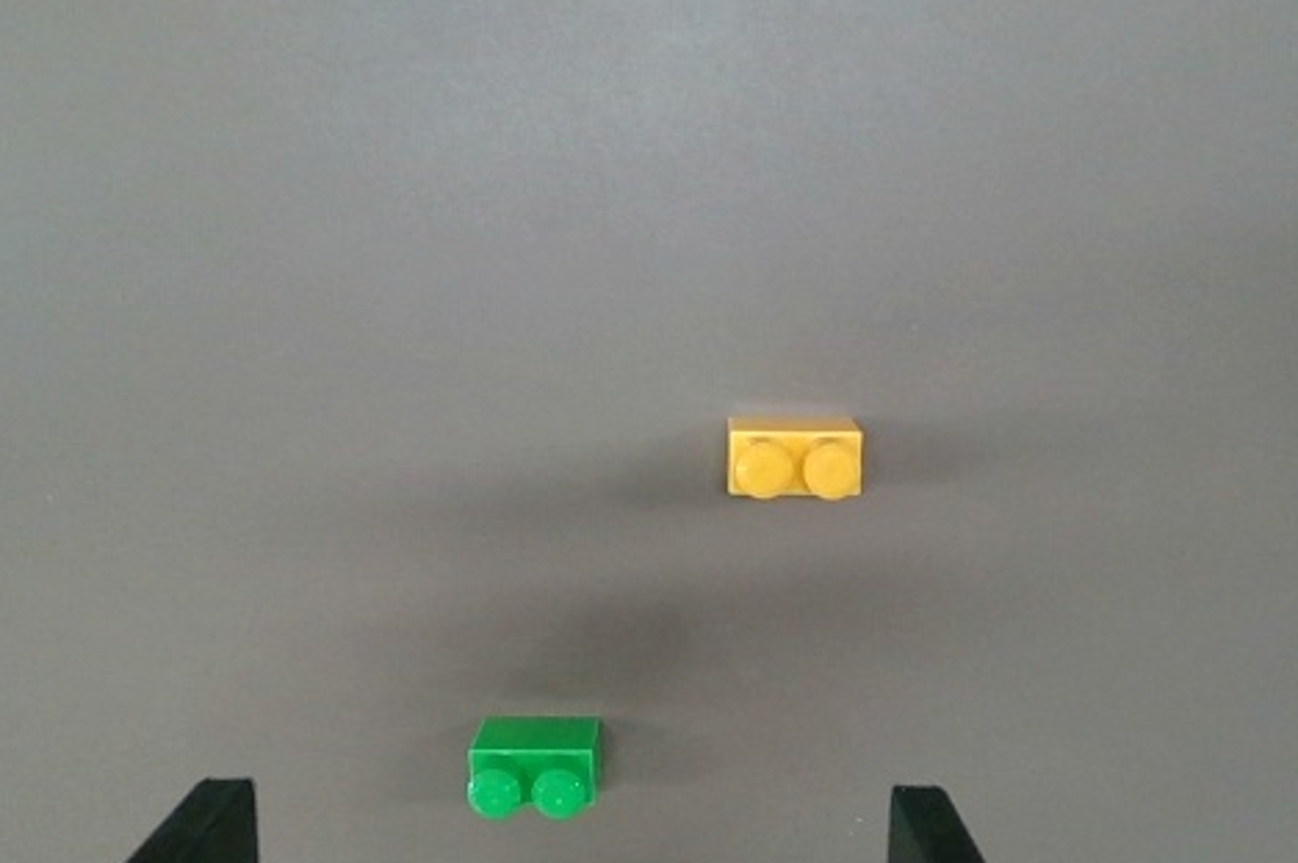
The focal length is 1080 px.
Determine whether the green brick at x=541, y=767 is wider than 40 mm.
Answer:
yes
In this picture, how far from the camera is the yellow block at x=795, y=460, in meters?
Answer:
Close to 0.50 m.
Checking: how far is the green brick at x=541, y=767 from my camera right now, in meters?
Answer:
Its depth is about 0.53 m.
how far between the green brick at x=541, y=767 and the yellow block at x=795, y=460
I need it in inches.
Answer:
I get 8 in.
